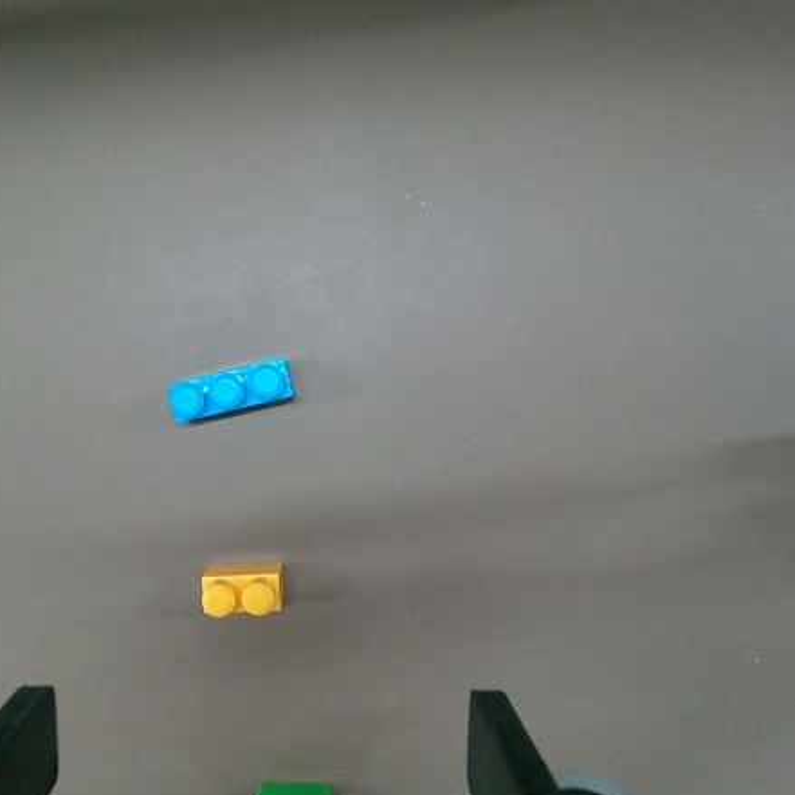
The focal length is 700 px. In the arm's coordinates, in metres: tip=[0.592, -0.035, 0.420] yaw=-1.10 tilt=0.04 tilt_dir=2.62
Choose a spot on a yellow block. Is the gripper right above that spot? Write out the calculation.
Yellow block: at (246, 586)
Where the gripper would land: (317, 457)
Error right in the picture: about -0.058 m
Error up in the picture: about -0.098 m
Picture right, in the arm's axes = (cos(yaw), sin(yaw)) = (cos(-1.10), sin(-1.10)) = (0.454, -0.891)
Picture up, in the arm's axes = (-sin(yaw), cos(yaw)) = (0.891, 0.454)
Move = error right * picture right + error up * picture up = -0.058 * (0.454, -0.891) + (-0.098) * (0.891, 0.454) = (-0.114, 0.007) m
Target = tip + move = (0.592, -0.035) + (-0.114, 0.007) = (0.478, -0.028) m
Length of the move = sqrt((-0.114)^2 + 0.007^2) = 0.114 m
Lined up (within 0.02 m)? 0.114 >= 0.02, so no
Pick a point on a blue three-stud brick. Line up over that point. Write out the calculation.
Blue three-stud brick: at (255, 386)
Where the gripper would land: (317, 457)
Error right in the picture: about -0.046 m
Error up in the picture: about 0.062 m
Picture right, in the arm's axes = (cos(yaw), sin(yaw)) = (cos(-1.10), sin(-1.10)) = (0.454, -0.891)
Picture up, in the arm's axes = (-sin(yaw), cos(yaw)) = (0.891, 0.454)
Move = error right * picture right + error up * picture up = -0.046 * (0.454, -0.891) + 0.062 * (0.891, 0.454) = (0.034, 0.069) m
Target = tip + move = (0.592, -0.035) + (0.034, 0.069) = (0.626, 0.034) m
Length of the move = sqrt(0.034^2 + 0.069^2) = 0.077 m
Lined up before the move (within 0.02 m)? 0.077 >= 0.02, so no
